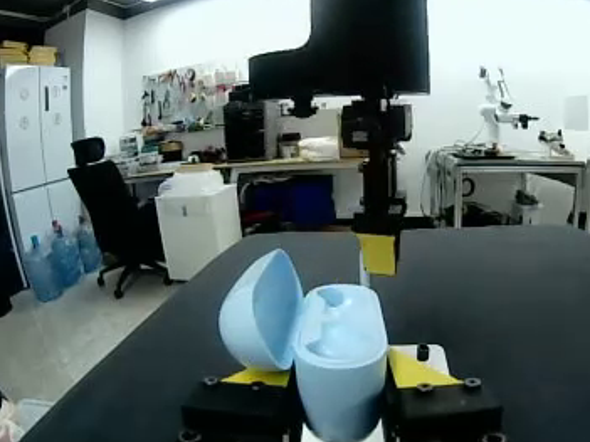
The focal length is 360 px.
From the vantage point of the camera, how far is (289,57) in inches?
7.35

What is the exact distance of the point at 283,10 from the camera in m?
2.900

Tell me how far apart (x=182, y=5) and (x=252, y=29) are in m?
0.930

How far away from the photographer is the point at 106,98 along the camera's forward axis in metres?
3.226

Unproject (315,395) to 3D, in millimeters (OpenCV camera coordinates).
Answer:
(4, 48, 88)

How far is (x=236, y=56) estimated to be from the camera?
3.090 meters

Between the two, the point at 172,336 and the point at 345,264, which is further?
the point at 345,264

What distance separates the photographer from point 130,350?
33.1 centimetres

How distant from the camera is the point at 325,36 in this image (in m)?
0.172

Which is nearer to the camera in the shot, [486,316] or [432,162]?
[486,316]

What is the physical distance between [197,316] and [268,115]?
8.001 ft

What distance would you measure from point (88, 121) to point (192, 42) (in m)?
1.304

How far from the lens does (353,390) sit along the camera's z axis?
86 mm

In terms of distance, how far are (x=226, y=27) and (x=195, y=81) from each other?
60.4cm

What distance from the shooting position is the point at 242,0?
296.8 centimetres

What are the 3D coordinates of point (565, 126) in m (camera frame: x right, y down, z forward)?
(2.167, -0.779, 2.193)

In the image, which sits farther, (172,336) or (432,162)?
(432,162)
